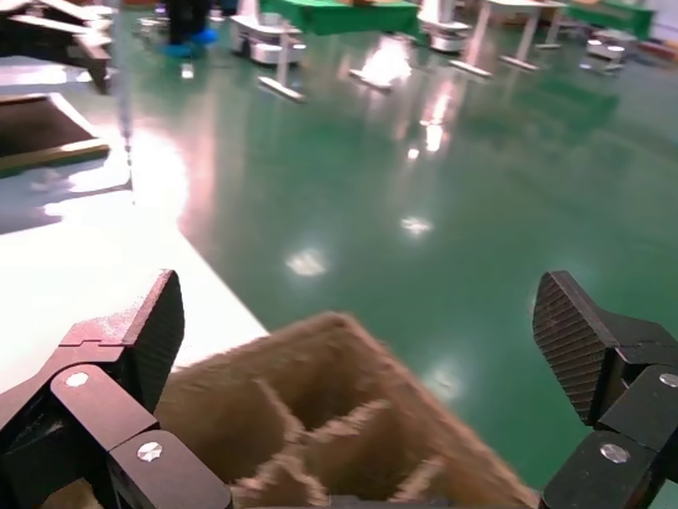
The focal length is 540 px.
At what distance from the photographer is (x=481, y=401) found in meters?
1.820

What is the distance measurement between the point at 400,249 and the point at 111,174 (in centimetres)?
130.3

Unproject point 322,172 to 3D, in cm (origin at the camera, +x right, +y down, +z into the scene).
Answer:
(-9.8, -47.0, 310.7)

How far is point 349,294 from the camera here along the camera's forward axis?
220.0cm

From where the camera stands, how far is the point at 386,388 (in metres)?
0.497

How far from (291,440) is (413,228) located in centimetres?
233.1

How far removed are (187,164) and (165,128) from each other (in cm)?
53.6

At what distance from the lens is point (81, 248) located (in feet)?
3.324

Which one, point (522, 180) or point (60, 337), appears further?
point (522, 180)

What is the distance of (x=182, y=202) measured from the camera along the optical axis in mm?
2626

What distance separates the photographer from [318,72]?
4788 mm

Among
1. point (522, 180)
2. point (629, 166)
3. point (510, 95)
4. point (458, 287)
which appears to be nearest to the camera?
point (458, 287)

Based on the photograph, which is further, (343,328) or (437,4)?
(437,4)

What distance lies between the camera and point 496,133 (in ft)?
13.251

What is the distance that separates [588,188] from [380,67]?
8.079 ft

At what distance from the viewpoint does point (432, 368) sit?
191.9 centimetres

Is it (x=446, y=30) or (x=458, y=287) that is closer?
(x=458, y=287)

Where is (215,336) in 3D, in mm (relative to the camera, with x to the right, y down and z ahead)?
(-204, 135, 888)

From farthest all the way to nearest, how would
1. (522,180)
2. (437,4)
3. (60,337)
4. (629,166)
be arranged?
(437,4) > (629,166) > (522,180) > (60,337)

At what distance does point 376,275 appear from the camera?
233.9 cm

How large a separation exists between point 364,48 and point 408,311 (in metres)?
4.329

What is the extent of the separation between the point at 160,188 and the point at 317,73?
2484mm

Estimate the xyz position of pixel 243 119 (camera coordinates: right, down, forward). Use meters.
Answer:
(-0.653, -0.916, 3.645)
